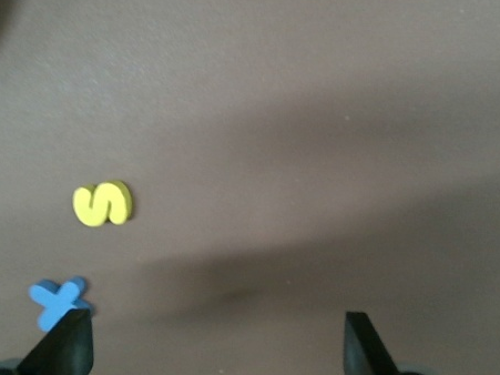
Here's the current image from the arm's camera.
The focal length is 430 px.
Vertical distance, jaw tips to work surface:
1.8 inches
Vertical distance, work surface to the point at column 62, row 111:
0.0 inches
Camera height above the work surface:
7.8 inches
